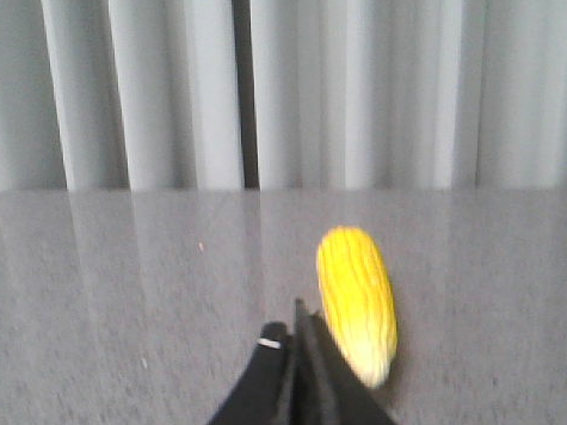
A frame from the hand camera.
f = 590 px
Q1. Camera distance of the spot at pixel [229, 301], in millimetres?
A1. 469 millimetres.

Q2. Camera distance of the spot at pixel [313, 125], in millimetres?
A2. 763 millimetres.

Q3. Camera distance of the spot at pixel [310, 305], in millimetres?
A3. 458 millimetres.

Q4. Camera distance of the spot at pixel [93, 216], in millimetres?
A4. 690 millimetres.

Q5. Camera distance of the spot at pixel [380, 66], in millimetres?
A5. 708 millimetres.

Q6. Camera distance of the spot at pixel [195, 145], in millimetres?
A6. 787 millimetres.

